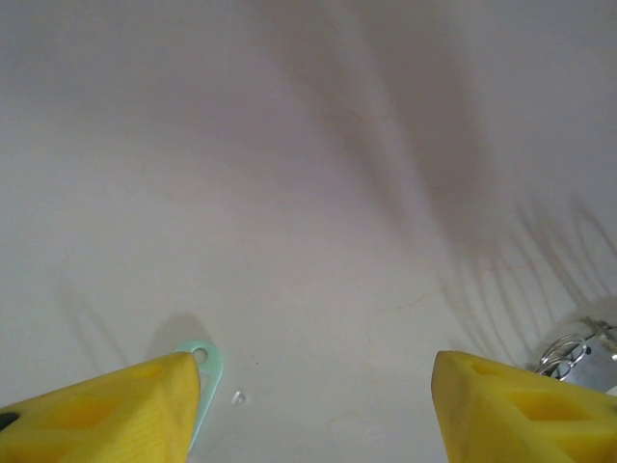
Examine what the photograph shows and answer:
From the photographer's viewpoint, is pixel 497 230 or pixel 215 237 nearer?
pixel 215 237

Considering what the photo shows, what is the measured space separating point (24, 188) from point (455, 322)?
0.637ft

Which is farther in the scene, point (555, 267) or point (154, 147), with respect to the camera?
point (555, 267)

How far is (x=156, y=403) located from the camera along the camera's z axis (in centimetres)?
7.3

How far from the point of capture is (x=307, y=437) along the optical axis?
15.9cm

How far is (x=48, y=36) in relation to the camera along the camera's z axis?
15.8cm

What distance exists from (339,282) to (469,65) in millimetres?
132

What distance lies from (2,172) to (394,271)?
16.9cm

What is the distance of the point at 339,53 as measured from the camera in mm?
183

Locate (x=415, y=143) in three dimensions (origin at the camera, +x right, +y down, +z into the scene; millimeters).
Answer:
(52, -43, 185)

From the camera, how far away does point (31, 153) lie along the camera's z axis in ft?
0.496

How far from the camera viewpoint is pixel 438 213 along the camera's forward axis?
183 mm

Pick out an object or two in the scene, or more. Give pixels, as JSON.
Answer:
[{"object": "pale mint-green key", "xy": [205, 381]}]

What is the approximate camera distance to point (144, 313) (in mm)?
153

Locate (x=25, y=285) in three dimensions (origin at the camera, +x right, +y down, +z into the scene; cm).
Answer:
(-11.0, 2.1, 14.6)

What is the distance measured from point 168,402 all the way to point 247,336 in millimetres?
82

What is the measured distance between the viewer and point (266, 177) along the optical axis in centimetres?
16.9
